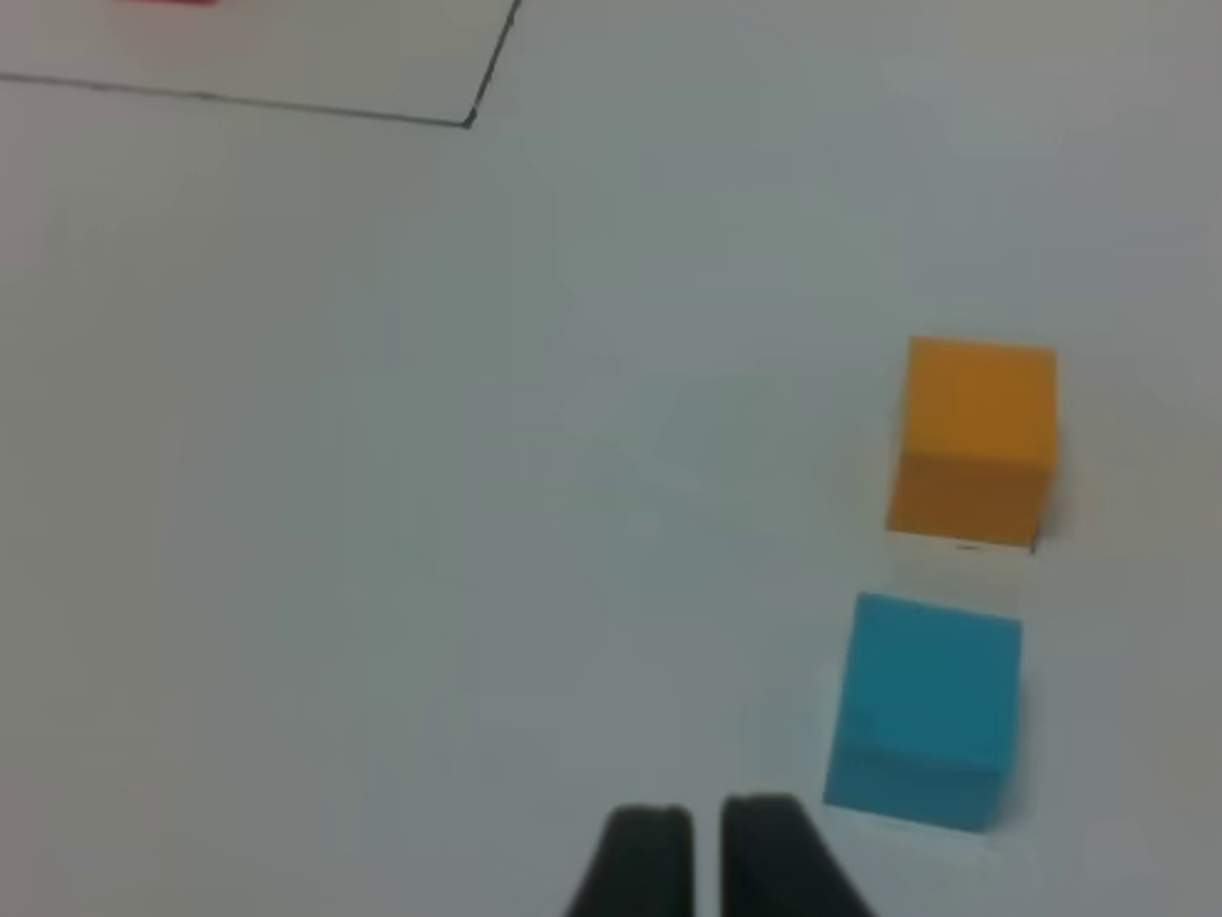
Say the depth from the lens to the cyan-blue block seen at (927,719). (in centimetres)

About 35 cm

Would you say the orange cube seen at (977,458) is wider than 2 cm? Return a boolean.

True

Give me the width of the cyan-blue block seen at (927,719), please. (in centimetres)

About 4 cm

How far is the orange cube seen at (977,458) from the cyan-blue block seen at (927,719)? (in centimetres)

About 8 cm

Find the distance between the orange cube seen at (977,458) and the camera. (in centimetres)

About 39 cm

